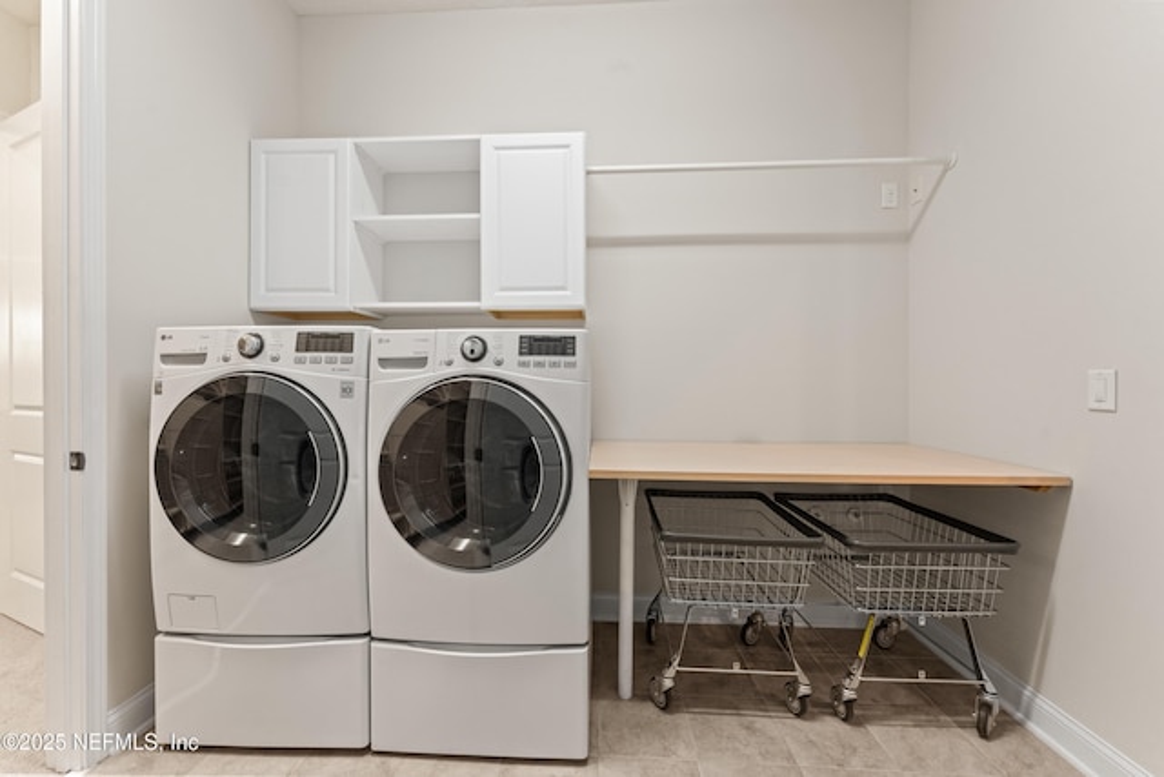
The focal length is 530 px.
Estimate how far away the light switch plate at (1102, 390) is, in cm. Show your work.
Edges: (1102, 368), (1102, 412)
Real span ≈ 11.9 cm
Apparent span = 412 − 368 = 44 px
Depth = focal length × real span ÷ apparent span = 530 × 11.9 ÷ 44 = 143.3 cm
